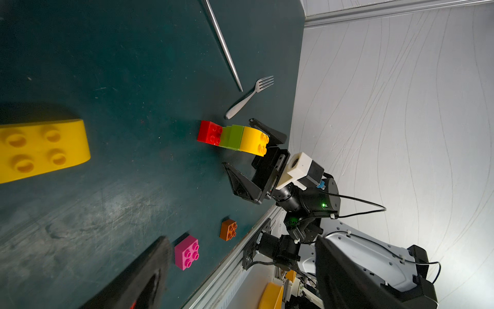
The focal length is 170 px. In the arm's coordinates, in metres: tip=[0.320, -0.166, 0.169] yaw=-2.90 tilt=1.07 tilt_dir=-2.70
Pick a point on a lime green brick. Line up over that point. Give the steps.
Lime green brick: at (232, 133)
Where the gripper would land: (103, 179)
Error right in the picture ≈ 0.136 m
Error up in the picture ≈ 0.024 m
Picture right, in the arm's axes = (cos(yaw), sin(yaw)) = (cos(-2.90), sin(-2.90)) = (-0.971, -0.239)
Picture up, in the arm's axes = (-sin(yaw), cos(yaw)) = (0.239, -0.971)
Move = error right · picture right + error up · picture up = 0.136 · (-0.971, -0.239) + 0.024 · (0.239, -0.971) = (-0.126, -0.056) m
Target = tip + move = (0.320, -0.166) + (-0.126, -0.056) = (0.194, -0.222) m
Distance to move = √((-0.126)² + (-0.056)²) = 0.138 m
Lined up already (within 0.02 m)? 0.138 ≥ 0.02, so no
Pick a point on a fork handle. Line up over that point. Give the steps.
Fork handle: at (232, 112)
Where the gripper would land: (103, 179)
Error right in the picture ≈ 0.226 m
Error up in the picture ≈ 0.042 m
Picture right, in the arm's axes = (cos(yaw), sin(yaw)) = (cos(-2.90), sin(-2.90)) = (-0.971, -0.239)
Picture up, in the arm's axes = (-sin(yaw), cos(yaw)) = (0.239, -0.971)
Move = error right · picture right + error up · picture up = 0.226 · (-0.971, -0.239) + 0.042 · (0.239, -0.971) = (-0.209, -0.095) m
Target = tip + move = (0.320, -0.166) + (-0.209, -0.095) = (0.111, -0.261) m
Distance to move = √((-0.209)² + (-0.095)²) = 0.230 m
Lined up already (within 0.02 m)? 0.230 ≥ 0.02, so no
